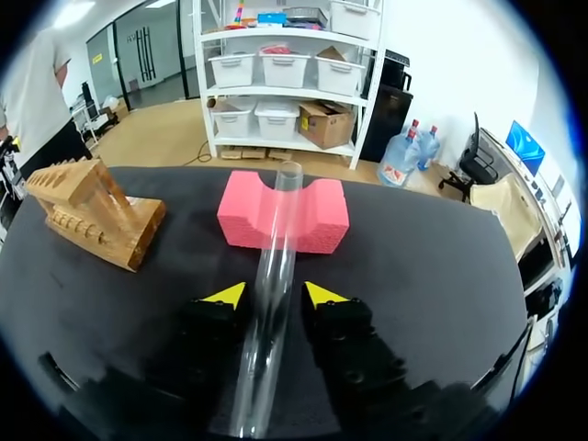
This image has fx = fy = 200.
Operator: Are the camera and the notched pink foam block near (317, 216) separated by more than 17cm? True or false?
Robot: False
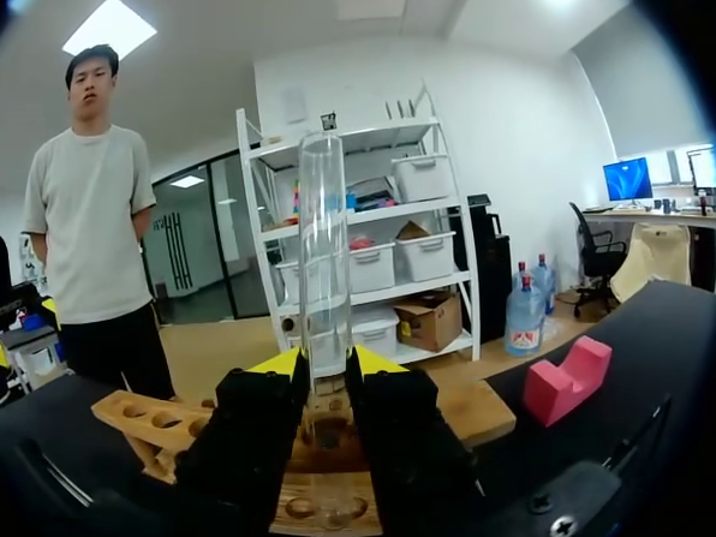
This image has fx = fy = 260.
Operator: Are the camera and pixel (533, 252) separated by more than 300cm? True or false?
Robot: False
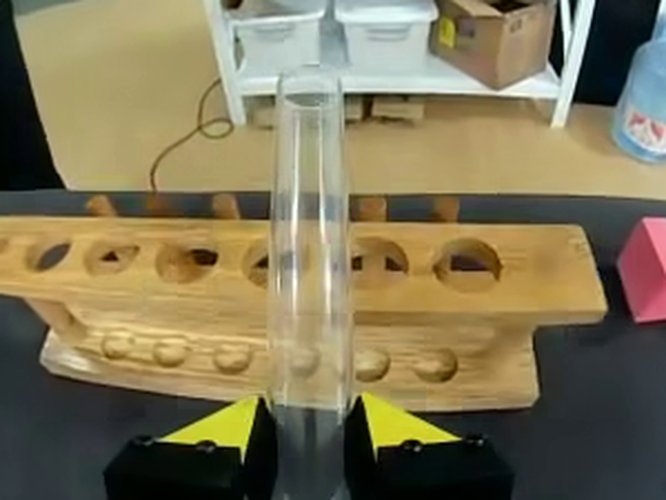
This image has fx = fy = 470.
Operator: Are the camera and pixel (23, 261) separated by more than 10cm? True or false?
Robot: True
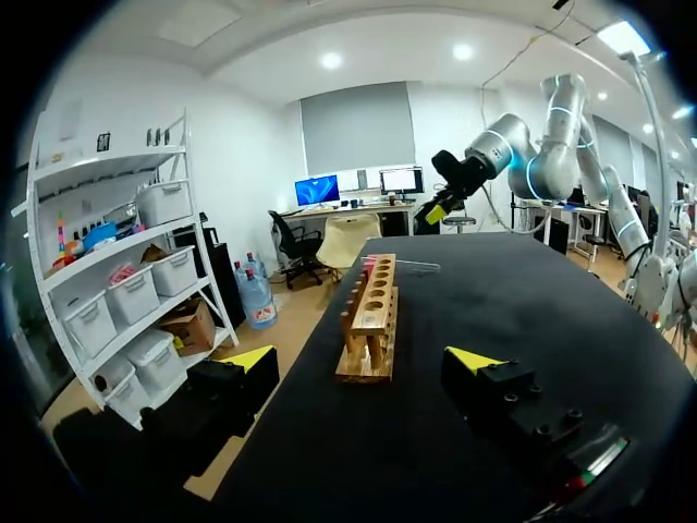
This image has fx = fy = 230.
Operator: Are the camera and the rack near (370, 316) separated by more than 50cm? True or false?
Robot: False
